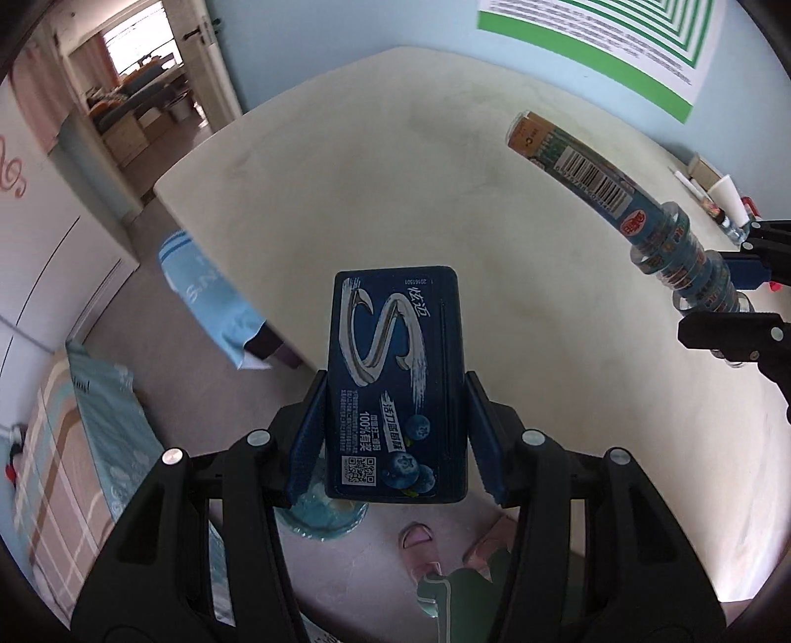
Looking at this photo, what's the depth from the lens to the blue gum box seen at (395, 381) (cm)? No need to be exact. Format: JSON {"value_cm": 10}
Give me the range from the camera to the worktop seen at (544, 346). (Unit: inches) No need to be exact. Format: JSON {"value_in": 8}
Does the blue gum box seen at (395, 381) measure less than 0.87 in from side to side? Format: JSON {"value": false}
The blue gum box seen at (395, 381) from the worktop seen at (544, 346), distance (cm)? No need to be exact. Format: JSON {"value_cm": 16}
